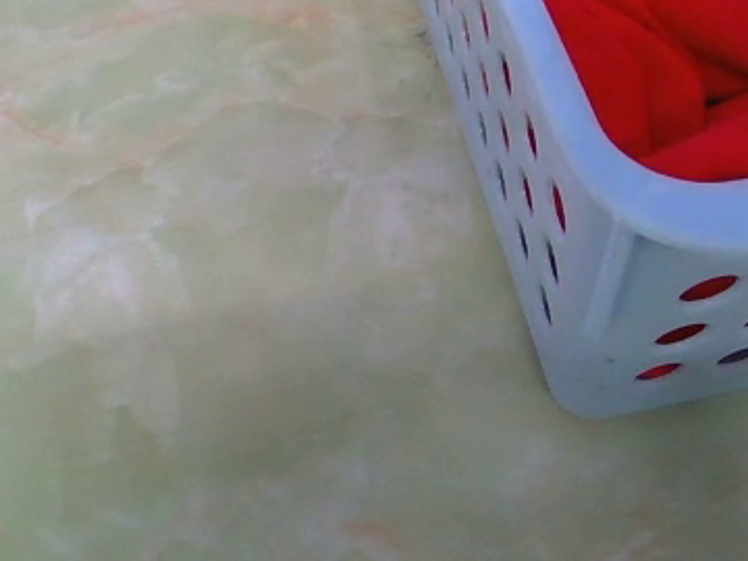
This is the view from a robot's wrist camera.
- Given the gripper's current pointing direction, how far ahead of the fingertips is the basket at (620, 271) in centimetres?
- 2.1 centimeters
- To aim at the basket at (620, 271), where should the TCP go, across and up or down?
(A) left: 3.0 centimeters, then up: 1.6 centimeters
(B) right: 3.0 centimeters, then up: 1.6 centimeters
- (B)
